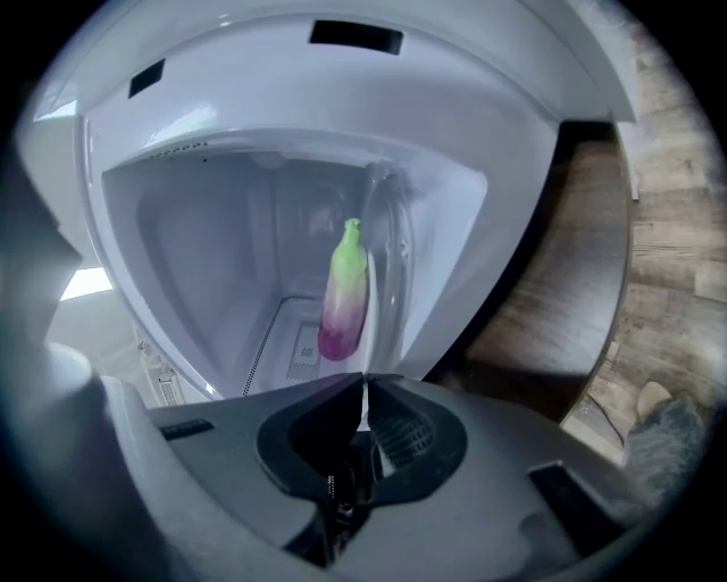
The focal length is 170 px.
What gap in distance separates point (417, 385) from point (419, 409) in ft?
0.075

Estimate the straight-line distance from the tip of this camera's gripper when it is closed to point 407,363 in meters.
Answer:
0.036

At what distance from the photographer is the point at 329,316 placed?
14.3 cm

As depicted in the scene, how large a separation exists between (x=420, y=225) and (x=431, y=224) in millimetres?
13

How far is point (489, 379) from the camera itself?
82mm

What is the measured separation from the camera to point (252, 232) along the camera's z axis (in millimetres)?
237

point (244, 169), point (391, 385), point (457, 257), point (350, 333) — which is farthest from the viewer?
point (244, 169)

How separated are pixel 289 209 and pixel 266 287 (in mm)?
150

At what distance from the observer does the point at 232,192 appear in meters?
0.162

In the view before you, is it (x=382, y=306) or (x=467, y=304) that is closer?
(x=467, y=304)

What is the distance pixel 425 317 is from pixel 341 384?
0.187 ft

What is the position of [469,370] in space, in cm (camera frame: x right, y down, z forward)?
(7.1, 5.6, 9.8)

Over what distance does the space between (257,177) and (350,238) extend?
8.21 inches

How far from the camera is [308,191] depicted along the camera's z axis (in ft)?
0.860

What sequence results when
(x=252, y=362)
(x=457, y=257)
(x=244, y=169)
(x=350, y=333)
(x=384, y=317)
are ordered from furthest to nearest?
(x=252, y=362) → (x=244, y=169) → (x=350, y=333) → (x=384, y=317) → (x=457, y=257)

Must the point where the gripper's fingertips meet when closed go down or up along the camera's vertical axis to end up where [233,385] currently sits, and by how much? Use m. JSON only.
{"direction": "down", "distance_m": 0.075}

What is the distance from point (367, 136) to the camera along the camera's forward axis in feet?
0.133

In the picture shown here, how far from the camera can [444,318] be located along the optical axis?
84 millimetres

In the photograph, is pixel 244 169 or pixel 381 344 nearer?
pixel 381 344

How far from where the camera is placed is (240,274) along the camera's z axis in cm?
21.4

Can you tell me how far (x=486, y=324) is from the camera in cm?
9.2

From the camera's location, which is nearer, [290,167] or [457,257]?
[457,257]

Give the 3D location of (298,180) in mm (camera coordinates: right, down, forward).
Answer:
(-109, -176, 245)

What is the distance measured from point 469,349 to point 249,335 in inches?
11.12

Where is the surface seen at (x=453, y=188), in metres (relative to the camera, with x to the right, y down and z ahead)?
(0.038, -0.042, 0.063)

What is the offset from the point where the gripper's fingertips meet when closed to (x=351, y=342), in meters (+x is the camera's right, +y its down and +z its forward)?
(-0.005, -0.002, 0.047)

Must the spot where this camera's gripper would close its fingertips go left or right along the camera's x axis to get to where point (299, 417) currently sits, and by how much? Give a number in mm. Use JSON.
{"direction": "left", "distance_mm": 18}
